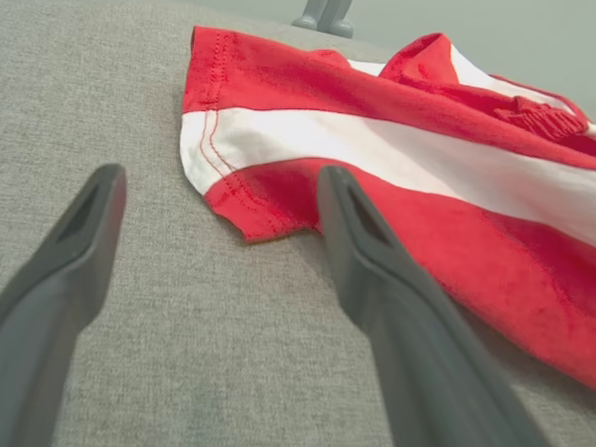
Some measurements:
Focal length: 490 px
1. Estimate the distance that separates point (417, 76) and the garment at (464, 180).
8.9 cm
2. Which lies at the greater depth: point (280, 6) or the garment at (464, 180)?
point (280, 6)
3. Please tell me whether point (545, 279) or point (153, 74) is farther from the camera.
point (153, 74)
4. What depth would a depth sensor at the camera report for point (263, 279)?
18.9 cm
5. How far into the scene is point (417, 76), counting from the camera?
26.6 cm
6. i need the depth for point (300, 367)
17.5 cm
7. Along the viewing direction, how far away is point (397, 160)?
20.5 cm
